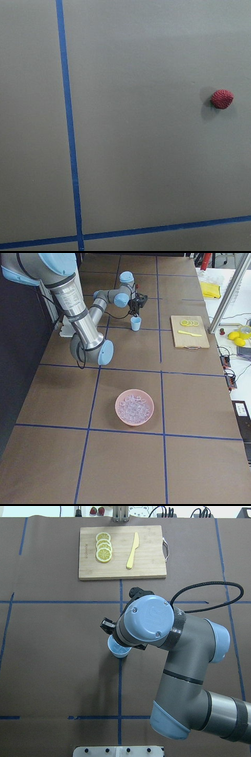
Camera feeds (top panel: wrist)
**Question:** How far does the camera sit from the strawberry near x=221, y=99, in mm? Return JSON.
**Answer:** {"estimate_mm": 373}

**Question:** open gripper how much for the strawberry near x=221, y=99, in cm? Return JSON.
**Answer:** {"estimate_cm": 3}

